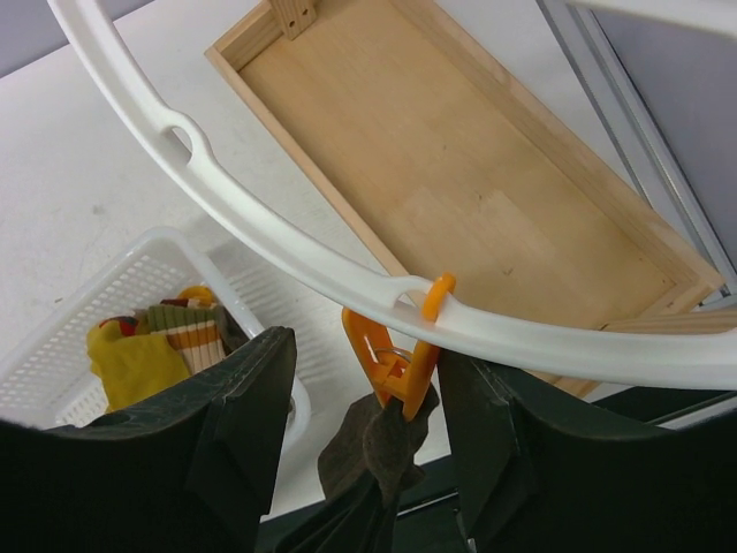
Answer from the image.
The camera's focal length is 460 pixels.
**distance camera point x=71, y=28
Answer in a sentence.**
Its depth is about 11.4 cm.

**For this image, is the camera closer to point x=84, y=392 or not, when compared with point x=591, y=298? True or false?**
false

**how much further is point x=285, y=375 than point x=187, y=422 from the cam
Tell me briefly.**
Close to 7.2 cm.

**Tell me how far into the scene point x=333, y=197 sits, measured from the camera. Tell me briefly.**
Depth: 49.5 cm.

